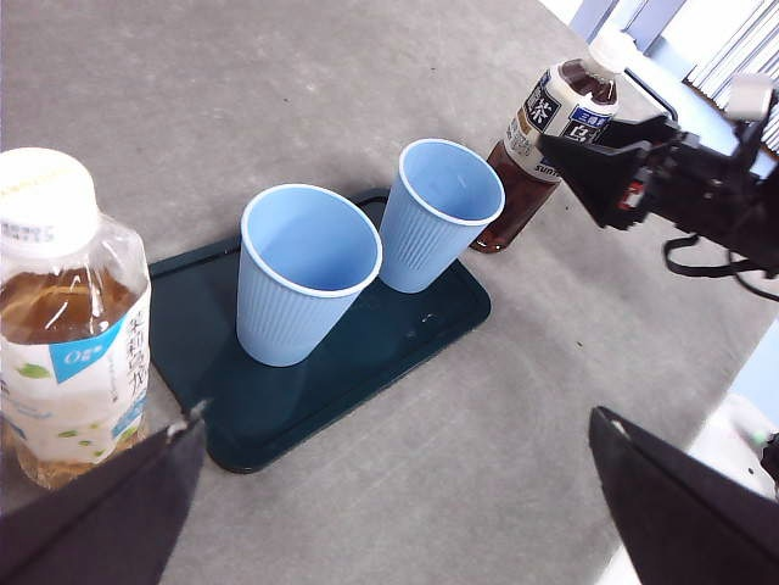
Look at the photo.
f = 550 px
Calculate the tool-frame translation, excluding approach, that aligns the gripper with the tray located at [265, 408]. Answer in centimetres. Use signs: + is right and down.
[-8.9, 12.9]

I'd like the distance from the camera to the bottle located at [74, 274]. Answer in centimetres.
17.6

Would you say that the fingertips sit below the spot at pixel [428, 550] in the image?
no

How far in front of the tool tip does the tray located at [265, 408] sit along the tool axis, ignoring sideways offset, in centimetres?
21.2

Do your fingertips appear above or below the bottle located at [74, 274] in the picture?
below

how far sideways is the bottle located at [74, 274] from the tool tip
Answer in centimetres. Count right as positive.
-10.3

